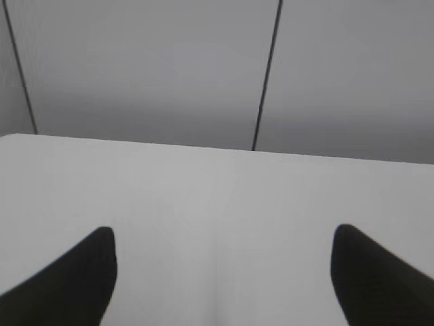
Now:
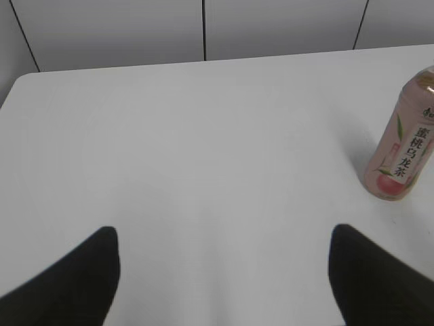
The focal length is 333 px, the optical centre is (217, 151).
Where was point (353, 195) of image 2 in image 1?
out of view
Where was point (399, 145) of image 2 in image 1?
out of view
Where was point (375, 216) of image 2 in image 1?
out of view
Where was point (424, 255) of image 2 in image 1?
out of view
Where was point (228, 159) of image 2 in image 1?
out of view
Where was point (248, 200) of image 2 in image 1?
out of view
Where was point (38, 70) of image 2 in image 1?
out of view
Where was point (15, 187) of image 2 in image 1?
out of view
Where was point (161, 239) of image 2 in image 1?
out of view
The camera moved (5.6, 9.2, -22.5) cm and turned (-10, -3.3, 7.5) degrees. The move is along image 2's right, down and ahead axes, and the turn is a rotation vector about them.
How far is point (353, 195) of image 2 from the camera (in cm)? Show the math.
Match in image 1: out of view, so can't triangulate
Depth by eye ≈ 39.5 cm
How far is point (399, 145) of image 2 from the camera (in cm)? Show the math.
Match in image 1: out of view, so can't triangulate
Depth by eye ≈ 34.3 cm
